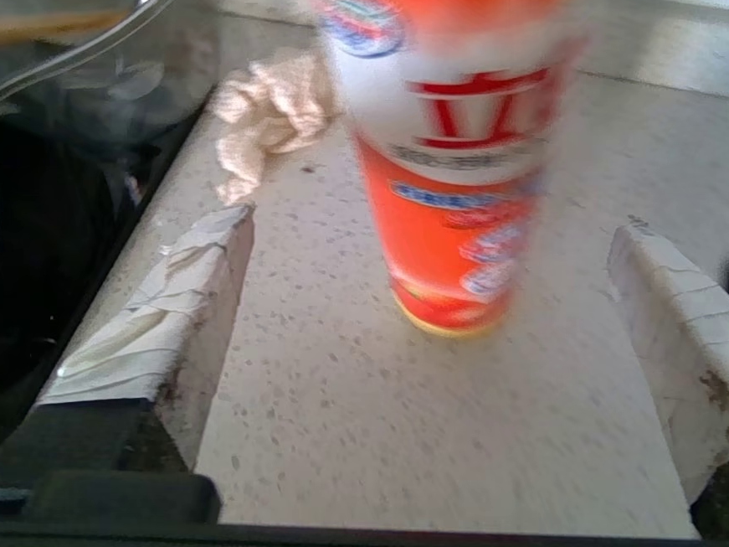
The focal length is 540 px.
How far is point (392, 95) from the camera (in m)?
0.12
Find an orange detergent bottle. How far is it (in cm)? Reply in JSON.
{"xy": [454, 194], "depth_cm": 14.8}
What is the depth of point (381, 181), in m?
0.16
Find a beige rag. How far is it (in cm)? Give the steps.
Position in the image: (269, 119)
Opposite edges: (217, 154), (322, 65)
Size in pixels = sqrt((322 - 217)^2 + (154 - 65)^2) = 138 px
Real size ≈ 7.9 cm
Distance = focal length * real size / size in pixels = 540 * 7.9 / 138 = 30.9 cm
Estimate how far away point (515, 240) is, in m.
0.18
